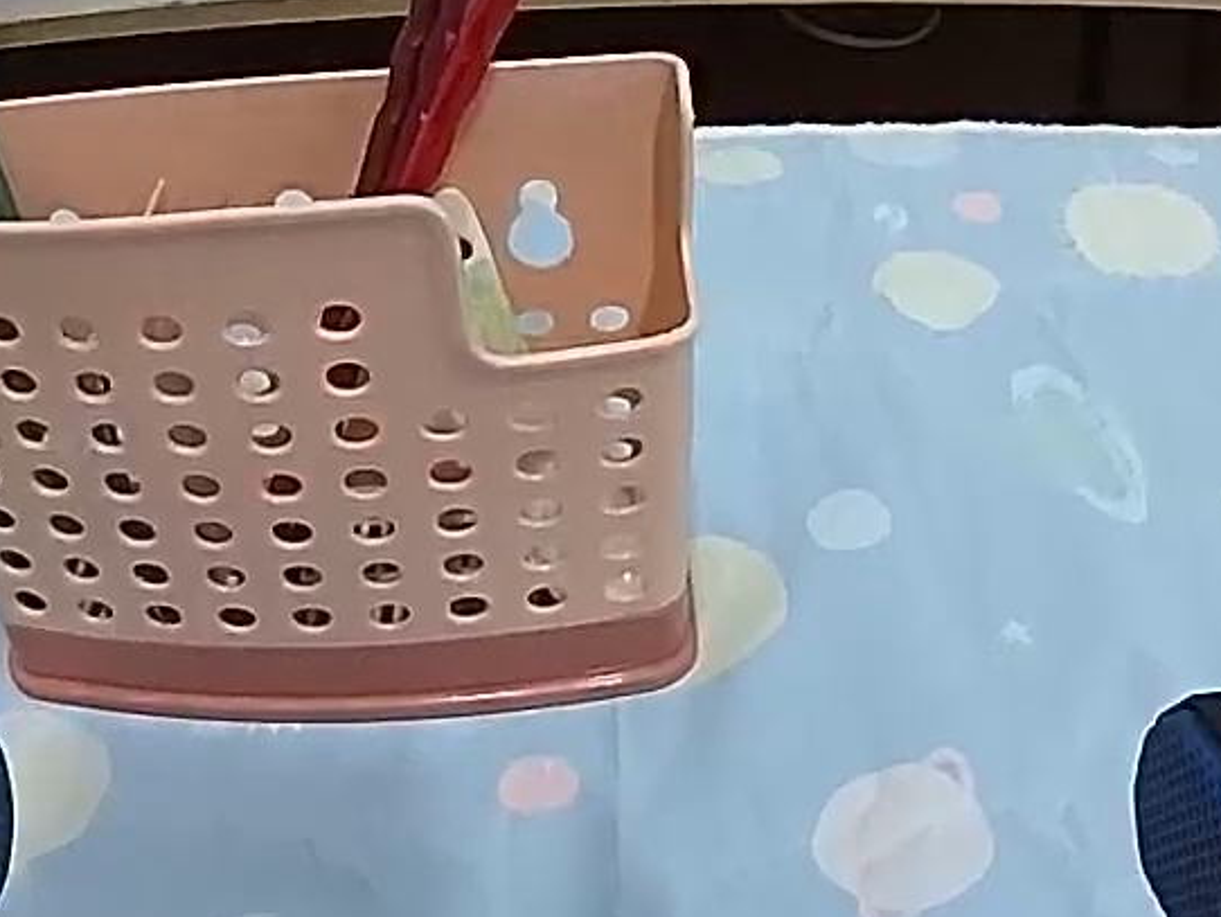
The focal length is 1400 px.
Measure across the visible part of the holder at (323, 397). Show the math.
Real span ≈ 15.9 cm
Edges: (262, 83), (303, 719)
Apparent span = √((303 - 262)² + (719 - 83)²) = 637 px
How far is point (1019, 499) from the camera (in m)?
0.390
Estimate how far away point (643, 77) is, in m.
0.316
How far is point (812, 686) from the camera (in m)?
0.342
